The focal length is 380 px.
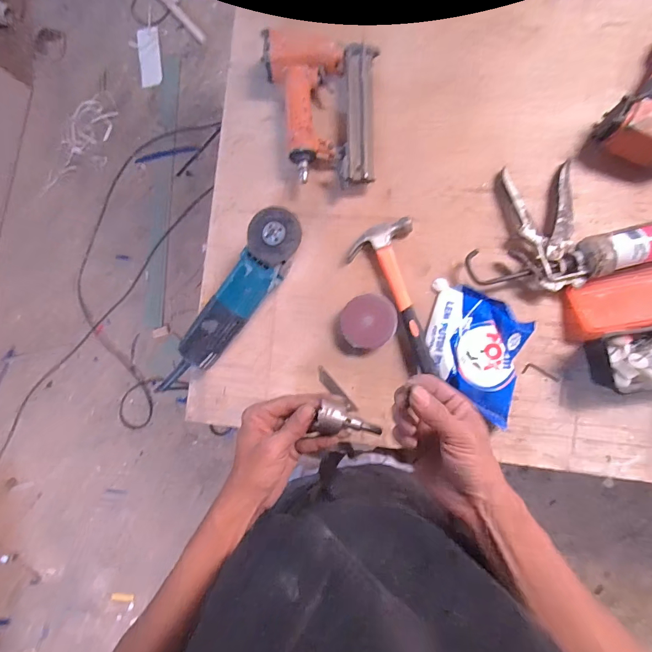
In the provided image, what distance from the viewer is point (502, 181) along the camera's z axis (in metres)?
0.557

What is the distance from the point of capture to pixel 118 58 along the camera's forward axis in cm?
142.7

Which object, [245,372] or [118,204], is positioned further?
[118,204]

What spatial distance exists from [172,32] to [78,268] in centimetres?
94.9

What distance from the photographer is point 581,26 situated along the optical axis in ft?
1.846

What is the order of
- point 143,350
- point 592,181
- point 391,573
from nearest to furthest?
point 391,573 → point 592,181 → point 143,350

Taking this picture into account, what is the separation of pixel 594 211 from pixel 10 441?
6.140 feet

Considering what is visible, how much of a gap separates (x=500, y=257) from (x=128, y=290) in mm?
1334

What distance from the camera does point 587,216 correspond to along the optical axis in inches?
21.45

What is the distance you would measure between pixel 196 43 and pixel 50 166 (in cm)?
71.4

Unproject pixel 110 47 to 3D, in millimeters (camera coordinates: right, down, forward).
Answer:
(-807, -1040, 1423)

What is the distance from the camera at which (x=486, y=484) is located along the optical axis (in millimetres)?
342

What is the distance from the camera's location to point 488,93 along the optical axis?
0.571 meters

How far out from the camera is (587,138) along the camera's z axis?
21.48 inches

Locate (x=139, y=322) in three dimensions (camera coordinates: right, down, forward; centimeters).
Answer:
(-69.9, -1.1, 142.5)

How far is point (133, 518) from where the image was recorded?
1396 mm

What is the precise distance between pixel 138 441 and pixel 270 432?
1194 millimetres

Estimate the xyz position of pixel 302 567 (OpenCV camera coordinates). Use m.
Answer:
(-0.020, 0.197, 0.310)

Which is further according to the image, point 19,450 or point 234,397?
point 19,450

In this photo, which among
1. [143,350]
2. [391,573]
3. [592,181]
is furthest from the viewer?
[143,350]

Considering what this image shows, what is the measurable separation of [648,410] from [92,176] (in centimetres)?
173.6

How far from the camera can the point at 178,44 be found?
142.6 centimetres

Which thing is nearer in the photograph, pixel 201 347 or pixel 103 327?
pixel 201 347
